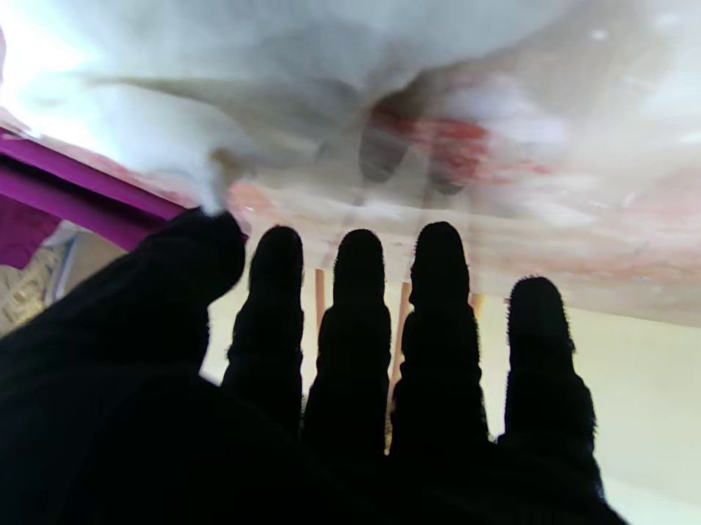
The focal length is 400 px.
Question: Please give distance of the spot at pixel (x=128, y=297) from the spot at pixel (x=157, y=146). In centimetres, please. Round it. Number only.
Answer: 6

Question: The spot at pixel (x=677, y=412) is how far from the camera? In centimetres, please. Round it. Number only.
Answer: 30

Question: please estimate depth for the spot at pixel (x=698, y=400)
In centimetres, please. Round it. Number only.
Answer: 30

